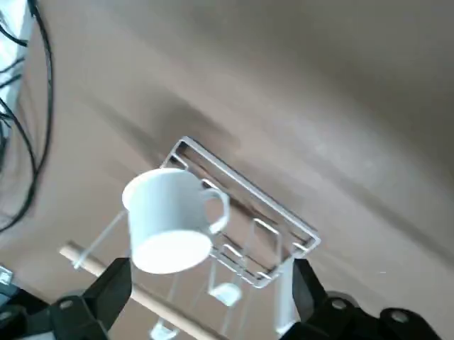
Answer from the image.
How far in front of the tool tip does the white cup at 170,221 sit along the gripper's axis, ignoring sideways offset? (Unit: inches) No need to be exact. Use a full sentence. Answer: The forward offset of the white cup at 170,221 from the gripper's fingertips along the gripper's axis is 2 in.
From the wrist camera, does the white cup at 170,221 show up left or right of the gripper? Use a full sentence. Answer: To line up with the white cup at 170,221, the gripper must shift left.
